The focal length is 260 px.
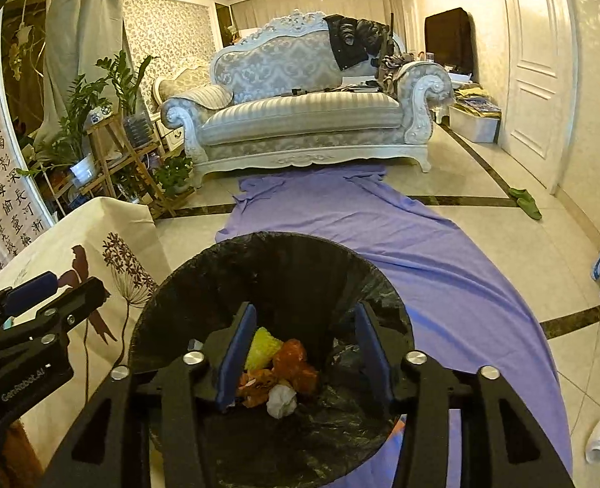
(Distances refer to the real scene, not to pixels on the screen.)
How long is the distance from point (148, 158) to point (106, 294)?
2095 mm

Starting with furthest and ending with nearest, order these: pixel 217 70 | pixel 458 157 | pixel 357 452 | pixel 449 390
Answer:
pixel 217 70, pixel 458 157, pixel 357 452, pixel 449 390

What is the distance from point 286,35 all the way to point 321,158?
49.15 inches

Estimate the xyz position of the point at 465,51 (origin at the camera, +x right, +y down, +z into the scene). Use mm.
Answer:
(1788, -2119, 1772)

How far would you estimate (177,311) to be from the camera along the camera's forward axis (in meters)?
0.277

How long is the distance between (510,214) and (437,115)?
1.688 meters

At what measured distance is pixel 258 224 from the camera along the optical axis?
128.1cm

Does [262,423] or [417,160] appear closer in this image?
[262,423]

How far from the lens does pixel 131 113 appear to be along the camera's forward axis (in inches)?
45.20

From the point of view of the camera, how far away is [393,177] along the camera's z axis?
1.477 meters

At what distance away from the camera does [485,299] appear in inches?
29.12

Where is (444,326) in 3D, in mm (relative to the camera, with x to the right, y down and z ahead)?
(462, 265, 701)

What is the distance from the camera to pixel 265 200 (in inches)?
57.02

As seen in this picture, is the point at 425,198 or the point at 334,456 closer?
the point at 334,456

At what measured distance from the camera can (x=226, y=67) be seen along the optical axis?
1774mm

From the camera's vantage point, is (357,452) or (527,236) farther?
(527,236)

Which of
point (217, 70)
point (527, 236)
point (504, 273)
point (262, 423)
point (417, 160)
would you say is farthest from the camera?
point (217, 70)

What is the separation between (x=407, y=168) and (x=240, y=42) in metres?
1.801

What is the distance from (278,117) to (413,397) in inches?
61.45

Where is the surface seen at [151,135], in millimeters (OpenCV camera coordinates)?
(-904, -656, 1281)

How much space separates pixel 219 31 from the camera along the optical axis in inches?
136.91

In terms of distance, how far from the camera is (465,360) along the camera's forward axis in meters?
0.601

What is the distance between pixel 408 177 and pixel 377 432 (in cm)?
154.9
